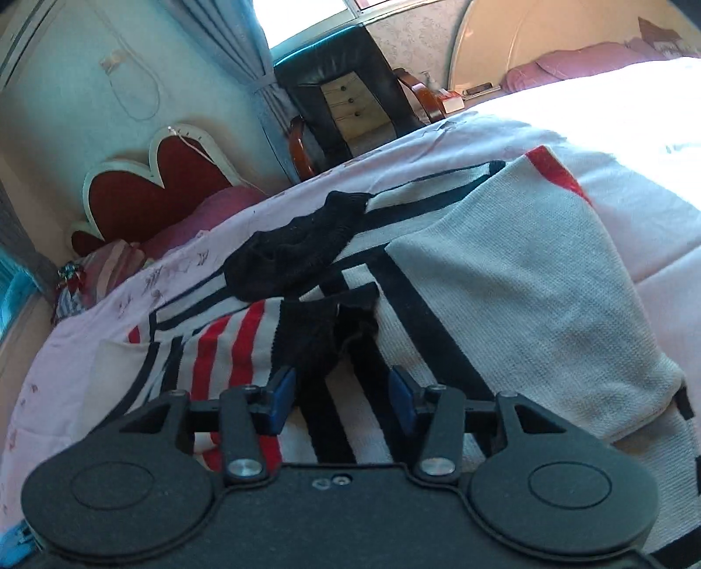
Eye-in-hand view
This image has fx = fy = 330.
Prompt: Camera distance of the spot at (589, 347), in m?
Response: 0.118 m

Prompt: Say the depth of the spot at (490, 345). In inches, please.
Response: 5.9 in

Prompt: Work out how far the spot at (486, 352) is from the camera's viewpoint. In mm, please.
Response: 149 mm

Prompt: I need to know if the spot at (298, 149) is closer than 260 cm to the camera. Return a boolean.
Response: true

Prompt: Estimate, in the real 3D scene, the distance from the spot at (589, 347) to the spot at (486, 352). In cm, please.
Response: 5.3 cm

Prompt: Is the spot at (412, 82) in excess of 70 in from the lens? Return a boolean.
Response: false

